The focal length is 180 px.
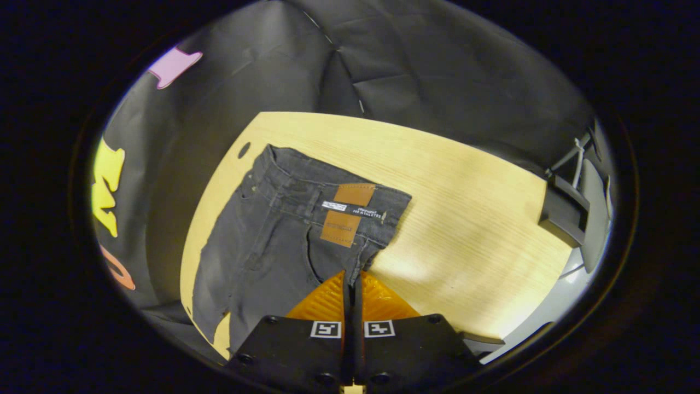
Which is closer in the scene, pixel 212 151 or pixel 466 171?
pixel 466 171

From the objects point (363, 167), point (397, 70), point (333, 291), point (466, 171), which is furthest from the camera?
point (397, 70)

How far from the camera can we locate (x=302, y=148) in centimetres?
25.8

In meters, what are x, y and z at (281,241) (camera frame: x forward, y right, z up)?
(0.198, -0.085, -0.056)

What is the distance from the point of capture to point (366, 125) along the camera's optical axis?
0.218m

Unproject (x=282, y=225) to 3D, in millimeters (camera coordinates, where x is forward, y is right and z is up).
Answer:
(206, -86, -34)

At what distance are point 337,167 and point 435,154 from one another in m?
0.111

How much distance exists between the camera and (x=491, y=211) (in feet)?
0.391

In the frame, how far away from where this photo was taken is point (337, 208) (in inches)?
6.99

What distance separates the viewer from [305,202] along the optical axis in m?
0.200

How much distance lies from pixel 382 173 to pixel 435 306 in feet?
0.507

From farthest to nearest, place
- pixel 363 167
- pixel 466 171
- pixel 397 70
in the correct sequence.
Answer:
pixel 397 70 > pixel 363 167 > pixel 466 171

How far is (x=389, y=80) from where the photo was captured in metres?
0.571

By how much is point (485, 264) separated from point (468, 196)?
7.1 cm

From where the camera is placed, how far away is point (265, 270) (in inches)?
7.55

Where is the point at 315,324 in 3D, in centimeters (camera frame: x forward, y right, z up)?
(6.3, -1.7, -6.6)

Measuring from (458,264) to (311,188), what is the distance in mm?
179

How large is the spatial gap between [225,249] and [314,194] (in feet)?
0.744

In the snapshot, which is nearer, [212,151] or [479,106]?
[212,151]

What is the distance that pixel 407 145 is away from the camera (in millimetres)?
179

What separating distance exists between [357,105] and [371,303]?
0.886 metres

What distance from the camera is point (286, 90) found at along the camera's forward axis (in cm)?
46.8

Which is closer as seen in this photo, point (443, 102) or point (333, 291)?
point (333, 291)
